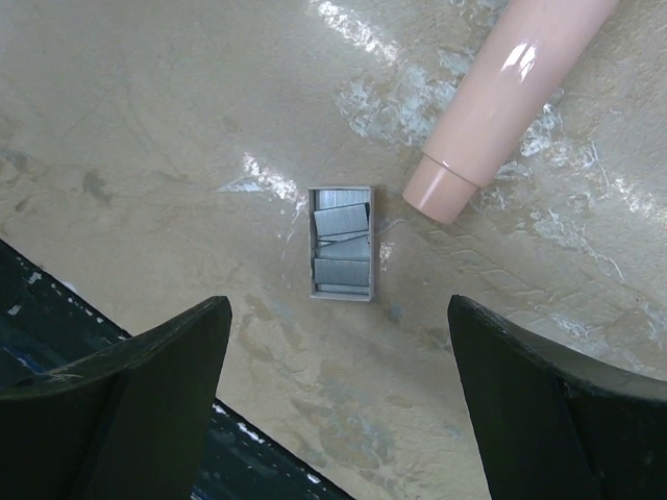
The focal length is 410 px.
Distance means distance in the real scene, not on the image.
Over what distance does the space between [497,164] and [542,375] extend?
0.10 metres

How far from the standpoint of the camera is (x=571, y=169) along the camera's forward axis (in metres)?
0.17

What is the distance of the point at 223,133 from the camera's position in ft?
0.69

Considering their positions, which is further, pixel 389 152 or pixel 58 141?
pixel 58 141

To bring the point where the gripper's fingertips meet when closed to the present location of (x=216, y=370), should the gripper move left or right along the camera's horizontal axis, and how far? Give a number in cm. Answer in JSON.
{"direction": "left", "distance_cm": 4.0}

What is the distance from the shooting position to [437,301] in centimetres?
19.8

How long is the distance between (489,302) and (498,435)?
0.10 m

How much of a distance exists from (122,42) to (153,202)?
0.278ft

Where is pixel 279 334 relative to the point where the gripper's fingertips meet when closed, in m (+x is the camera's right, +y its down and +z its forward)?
(-0.032, 0.025, 0.075)

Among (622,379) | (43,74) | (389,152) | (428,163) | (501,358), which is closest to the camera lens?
(622,379)

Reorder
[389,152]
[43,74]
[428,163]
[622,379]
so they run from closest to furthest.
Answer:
[622,379]
[428,163]
[389,152]
[43,74]

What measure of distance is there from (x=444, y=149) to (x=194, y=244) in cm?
14.3

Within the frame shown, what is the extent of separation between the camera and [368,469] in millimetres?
227

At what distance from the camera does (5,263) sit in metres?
0.26

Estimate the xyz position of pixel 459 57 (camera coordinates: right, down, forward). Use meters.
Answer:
(0.050, -0.085, 0.175)

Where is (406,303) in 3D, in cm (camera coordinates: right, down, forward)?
(3.2, 2.3, 20.2)

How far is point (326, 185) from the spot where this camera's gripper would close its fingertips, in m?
0.07

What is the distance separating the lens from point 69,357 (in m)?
0.26

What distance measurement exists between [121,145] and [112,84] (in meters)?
0.03

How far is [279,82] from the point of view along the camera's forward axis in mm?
197

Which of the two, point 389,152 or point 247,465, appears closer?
point 389,152

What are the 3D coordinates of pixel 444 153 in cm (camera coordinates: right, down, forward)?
(4.0, -4.0, 15.8)

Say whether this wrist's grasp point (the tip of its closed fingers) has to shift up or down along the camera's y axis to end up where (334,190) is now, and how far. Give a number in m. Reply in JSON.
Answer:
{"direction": "up", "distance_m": 0.049}

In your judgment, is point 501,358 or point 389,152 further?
point 389,152

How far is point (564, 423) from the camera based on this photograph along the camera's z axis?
7.2 centimetres

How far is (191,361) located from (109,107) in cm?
17.9

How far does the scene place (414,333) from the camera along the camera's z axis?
0.671ft
